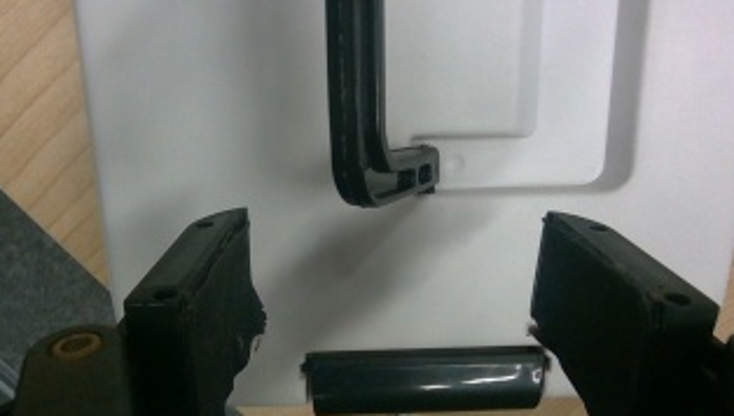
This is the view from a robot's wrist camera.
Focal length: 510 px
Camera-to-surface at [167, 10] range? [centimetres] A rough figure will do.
around 13 centimetres
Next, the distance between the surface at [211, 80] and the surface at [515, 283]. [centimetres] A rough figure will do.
around 10 centimetres
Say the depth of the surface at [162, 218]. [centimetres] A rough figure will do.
around 14 centimetres
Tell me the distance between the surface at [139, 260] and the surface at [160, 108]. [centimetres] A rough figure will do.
around 4 centimetres
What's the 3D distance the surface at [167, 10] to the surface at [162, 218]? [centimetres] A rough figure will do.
around 6 centimetres
